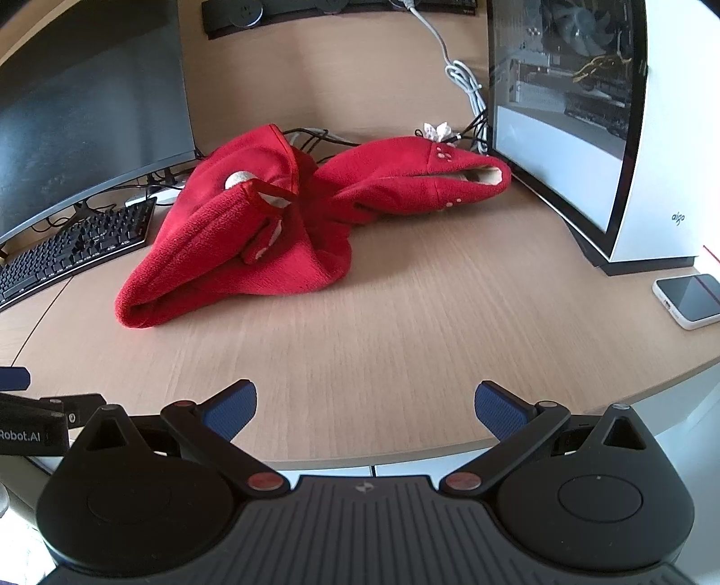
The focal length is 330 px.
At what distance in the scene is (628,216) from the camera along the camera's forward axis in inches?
9.81

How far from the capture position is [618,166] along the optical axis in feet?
0.787

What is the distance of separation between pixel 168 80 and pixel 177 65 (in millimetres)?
27

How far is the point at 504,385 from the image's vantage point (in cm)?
22.0

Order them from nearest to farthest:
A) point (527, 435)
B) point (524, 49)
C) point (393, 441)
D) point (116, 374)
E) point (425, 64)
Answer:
1. point (527, 435)
2. point (393, 441)
3. point (116, 374)
4. point (524, 49)
5. point (425, 64)

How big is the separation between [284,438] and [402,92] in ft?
1.901

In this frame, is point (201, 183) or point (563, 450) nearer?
point (563, 450)

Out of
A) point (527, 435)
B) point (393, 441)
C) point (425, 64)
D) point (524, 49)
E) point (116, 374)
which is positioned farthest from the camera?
point (425, 64)

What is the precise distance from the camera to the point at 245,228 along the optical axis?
0.261 m

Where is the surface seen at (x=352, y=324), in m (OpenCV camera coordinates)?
(-0.009, 0.015, 0.278)

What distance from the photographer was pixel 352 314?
11.26 inches

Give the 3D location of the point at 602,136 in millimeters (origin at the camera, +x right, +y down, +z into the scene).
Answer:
(238, -169, 251)

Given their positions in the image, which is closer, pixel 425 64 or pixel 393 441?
pixel 393 441

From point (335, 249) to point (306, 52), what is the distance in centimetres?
41.2

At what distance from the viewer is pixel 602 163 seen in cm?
26.3

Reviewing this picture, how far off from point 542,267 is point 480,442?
0.206 metres

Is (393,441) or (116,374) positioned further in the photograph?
(116,374)

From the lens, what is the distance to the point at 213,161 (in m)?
0.475

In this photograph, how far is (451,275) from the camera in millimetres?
316

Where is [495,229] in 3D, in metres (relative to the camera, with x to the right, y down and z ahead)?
(0.154, -0.089, 0.378)

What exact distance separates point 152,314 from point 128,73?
1.417ft

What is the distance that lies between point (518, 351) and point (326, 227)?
0.230m

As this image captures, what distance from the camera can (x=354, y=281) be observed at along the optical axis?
31.9cm
